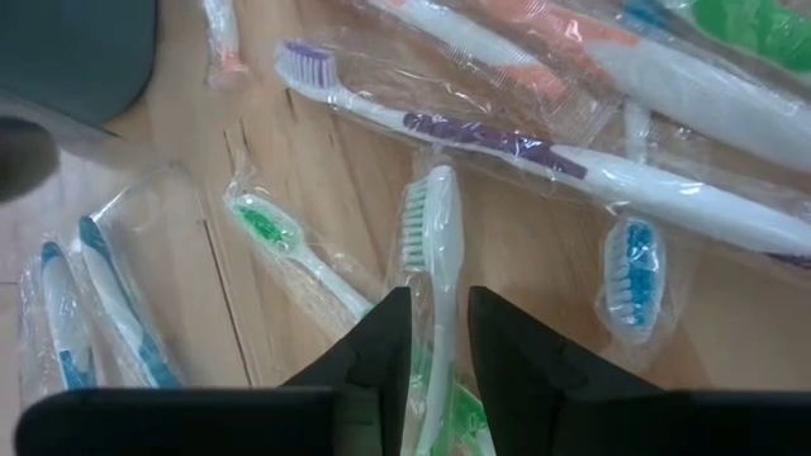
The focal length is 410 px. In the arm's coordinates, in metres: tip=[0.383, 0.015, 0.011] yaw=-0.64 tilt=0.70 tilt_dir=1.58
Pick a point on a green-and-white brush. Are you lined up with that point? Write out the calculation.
Green-and-white brush: at (431, 271)
Where the gripper would land if it went straight down: (460, 304)
Error right in the picture ≈ -0.008 m
Error up in the picture ≈ 0.010 m
Picture right, in the arm's axes = (cos(yaw), sin(yaw)) = (cos(-0.64), sin(-0.64)) = (0.802, -0.597)
Picture up, in the arm's axes = (-sin(yaw), cos(yaw)) = (0.597, 0.802)
Move = error right × picture right + error up × picture up = -0.008 × (0.802, -0.597) + 0.010 × (0.597, 0.802) = (0.000, 0.013) m
New position = tip + move = (0.383, 0.015) + (0.000, 0.013) = (0.383, 0.028) m
Length of the move = √(0.000² + 0.013²) = 0.013 m
Lined up (within 0.02 m)? 0.013 < 0.02, so yes
